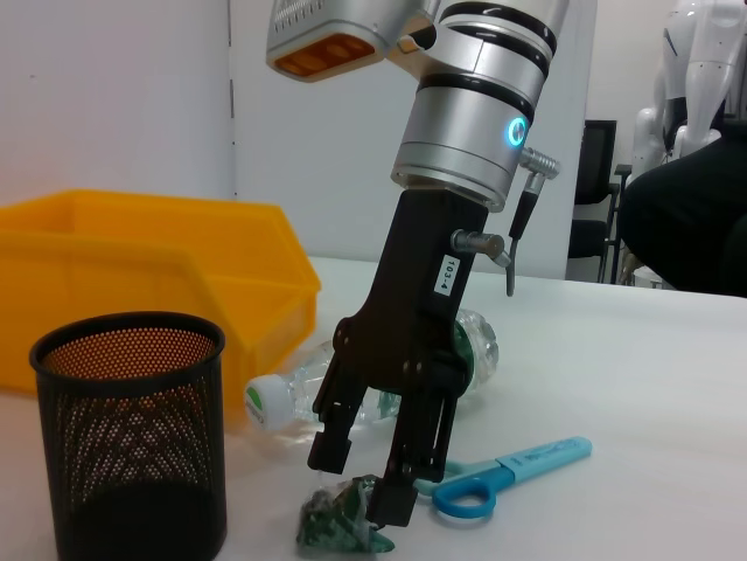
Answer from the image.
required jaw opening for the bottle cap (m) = 0.029
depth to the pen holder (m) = 0.287
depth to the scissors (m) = 0.394
